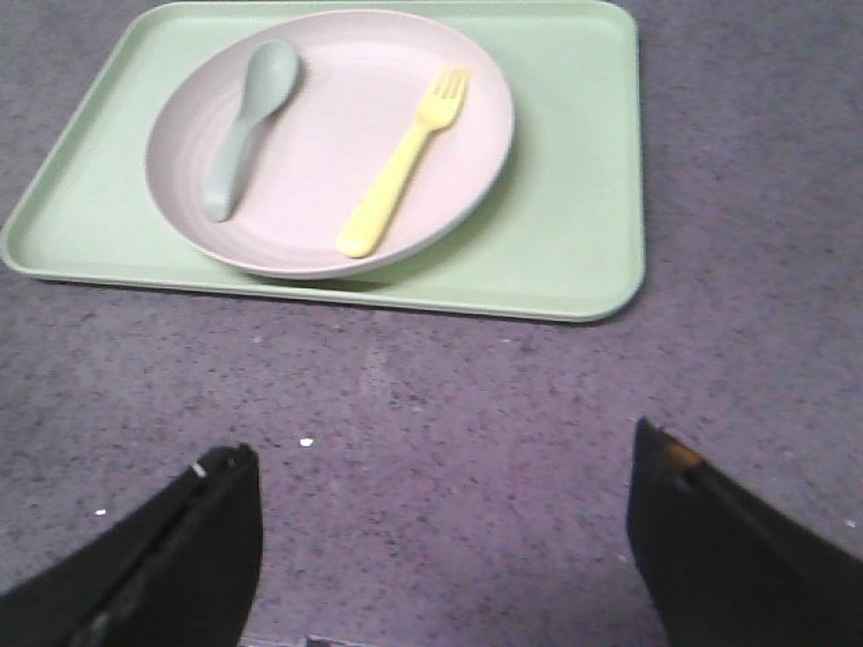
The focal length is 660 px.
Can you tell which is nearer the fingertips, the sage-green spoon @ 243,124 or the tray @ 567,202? It's the tray that's closer.
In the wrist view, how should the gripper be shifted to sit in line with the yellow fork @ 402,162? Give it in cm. 2.1 centimeters left and 1.2 centimeters up to line up with the yellow fork @ 402,162.
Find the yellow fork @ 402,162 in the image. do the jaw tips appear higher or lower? The jaw tips are lower in the image.
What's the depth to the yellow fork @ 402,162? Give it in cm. Roughly 40.7 centimeters from the viewpoint.
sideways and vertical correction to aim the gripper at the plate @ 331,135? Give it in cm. Shift it 6.9 centimeters left and 2.4 centimeters up.
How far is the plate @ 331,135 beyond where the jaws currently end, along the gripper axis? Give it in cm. 35.2 centimeters along the approach axis.
